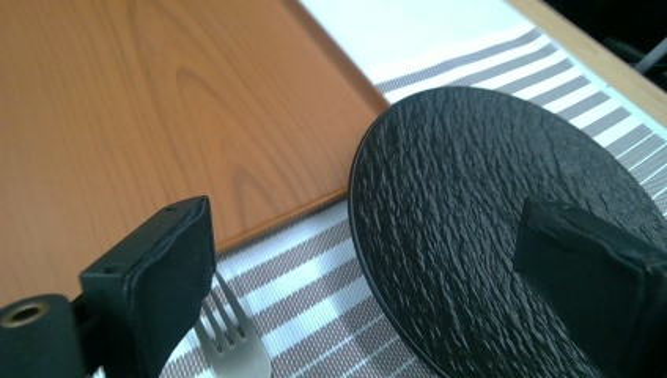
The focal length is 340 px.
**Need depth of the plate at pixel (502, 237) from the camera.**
Roughly 20.8 cm.

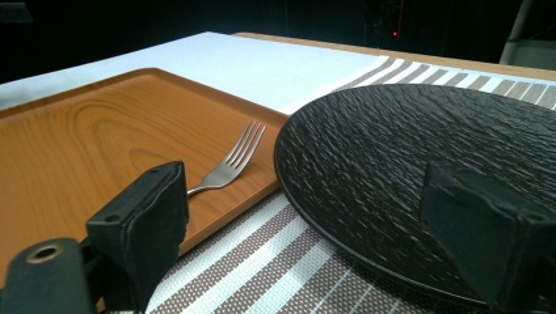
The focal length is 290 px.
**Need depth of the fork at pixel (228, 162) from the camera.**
Roughly 22.5 cm.

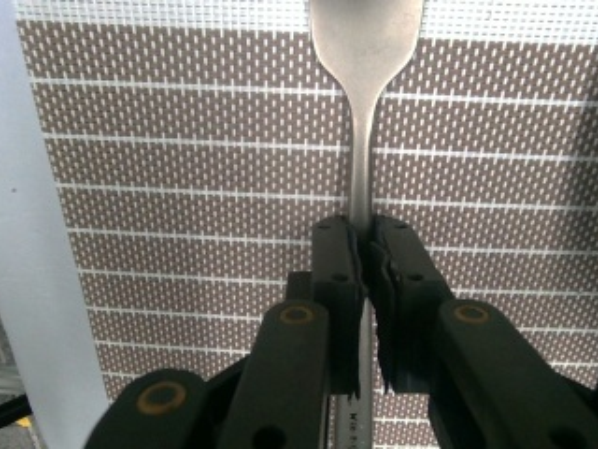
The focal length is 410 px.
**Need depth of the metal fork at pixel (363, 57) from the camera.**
Roughly 8.8 cm.

